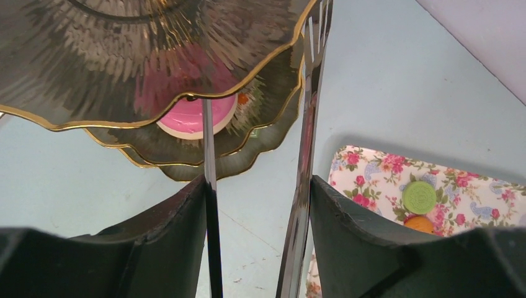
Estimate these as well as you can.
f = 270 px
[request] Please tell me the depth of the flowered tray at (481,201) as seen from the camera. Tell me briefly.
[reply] About 372 mm from the camera.
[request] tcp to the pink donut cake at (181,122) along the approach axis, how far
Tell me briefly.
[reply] About 59 mm.
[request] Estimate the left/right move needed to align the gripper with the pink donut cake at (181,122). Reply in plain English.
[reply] Roughly 59 mm to the left for the pink donut cake at (181,122).
